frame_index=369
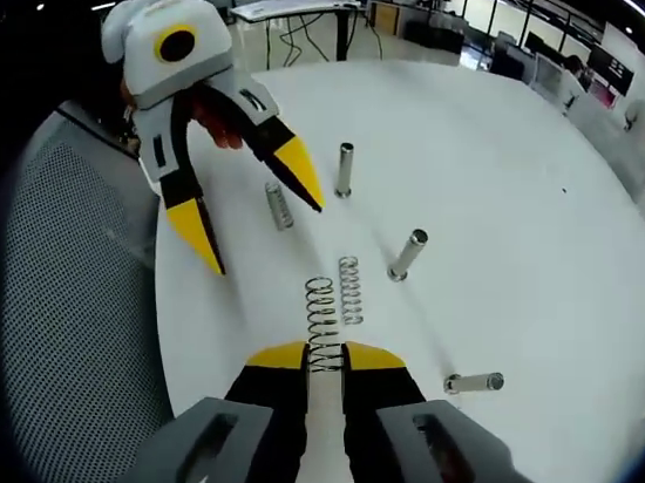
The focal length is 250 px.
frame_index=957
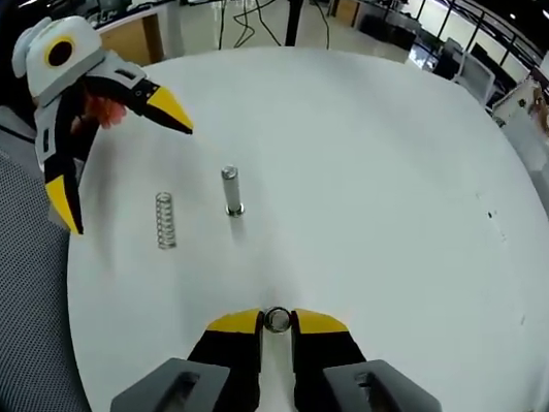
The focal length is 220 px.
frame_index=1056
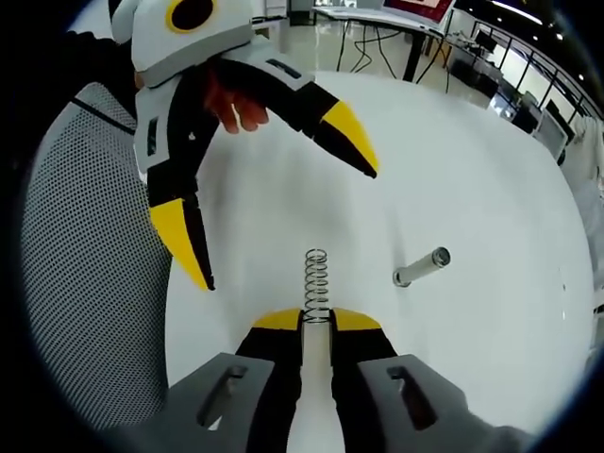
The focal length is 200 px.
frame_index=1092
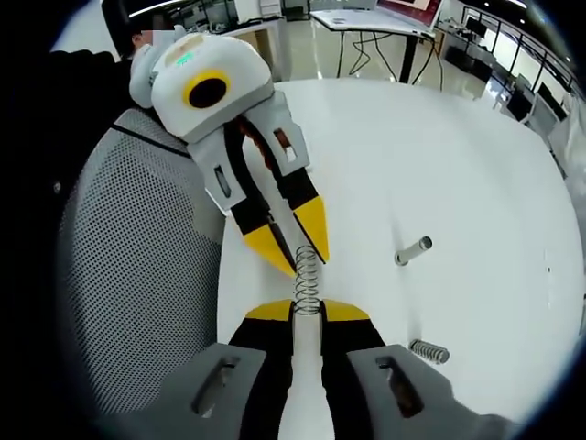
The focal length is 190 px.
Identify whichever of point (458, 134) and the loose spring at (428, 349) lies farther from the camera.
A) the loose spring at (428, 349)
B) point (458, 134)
B) point (458, 134)
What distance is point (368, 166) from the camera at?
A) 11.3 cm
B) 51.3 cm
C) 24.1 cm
C) 24.1 cm
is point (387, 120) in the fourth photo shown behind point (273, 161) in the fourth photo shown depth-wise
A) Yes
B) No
A) Yes
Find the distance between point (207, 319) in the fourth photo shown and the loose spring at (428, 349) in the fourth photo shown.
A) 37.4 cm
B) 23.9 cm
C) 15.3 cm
B) 23.9 cm
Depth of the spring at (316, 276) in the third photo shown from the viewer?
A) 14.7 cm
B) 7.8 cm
A) 14.7 cm
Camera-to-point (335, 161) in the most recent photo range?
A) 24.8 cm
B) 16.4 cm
A) 24.8 cm
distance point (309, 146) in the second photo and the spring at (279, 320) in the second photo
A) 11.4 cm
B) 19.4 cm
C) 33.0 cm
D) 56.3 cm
B) 19.4 cm
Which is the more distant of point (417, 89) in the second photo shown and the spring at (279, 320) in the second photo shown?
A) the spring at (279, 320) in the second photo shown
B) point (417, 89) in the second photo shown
B) point (417, 89) in the second photo shown
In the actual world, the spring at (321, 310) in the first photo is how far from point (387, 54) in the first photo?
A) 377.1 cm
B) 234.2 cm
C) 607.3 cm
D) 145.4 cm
A) 377.1 cm
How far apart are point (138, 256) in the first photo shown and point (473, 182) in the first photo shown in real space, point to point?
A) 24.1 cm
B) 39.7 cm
B) 39.7 cm
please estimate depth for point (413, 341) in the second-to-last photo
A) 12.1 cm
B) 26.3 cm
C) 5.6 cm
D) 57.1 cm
A) 12.1 cm
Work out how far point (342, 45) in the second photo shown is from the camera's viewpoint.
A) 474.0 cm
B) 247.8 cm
B) 247.8 cm
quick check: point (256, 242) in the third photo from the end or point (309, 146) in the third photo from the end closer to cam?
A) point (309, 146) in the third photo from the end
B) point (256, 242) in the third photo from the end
B) point (256, 242) in the third photo from the end
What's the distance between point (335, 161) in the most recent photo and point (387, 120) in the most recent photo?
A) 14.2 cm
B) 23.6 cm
A) 14.2 cm
